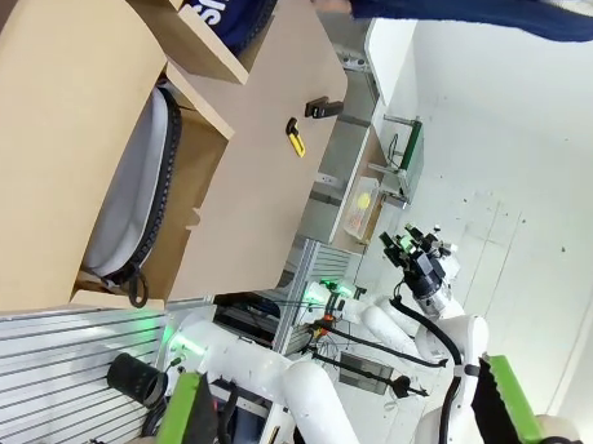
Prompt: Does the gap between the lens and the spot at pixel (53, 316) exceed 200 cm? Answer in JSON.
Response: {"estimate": false}

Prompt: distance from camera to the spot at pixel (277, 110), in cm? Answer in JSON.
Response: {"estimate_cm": 87.9}

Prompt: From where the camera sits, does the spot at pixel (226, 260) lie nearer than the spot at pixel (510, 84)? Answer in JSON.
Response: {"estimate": true}

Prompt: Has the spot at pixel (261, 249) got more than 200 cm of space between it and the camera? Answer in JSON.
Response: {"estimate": false}

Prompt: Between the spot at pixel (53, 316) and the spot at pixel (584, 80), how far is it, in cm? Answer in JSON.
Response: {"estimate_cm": 319.4}

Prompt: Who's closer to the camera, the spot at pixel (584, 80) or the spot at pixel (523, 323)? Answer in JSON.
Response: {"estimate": "spot at pixel (584, 80)"}

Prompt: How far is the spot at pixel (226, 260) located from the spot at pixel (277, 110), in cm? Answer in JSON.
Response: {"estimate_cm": 30.1}

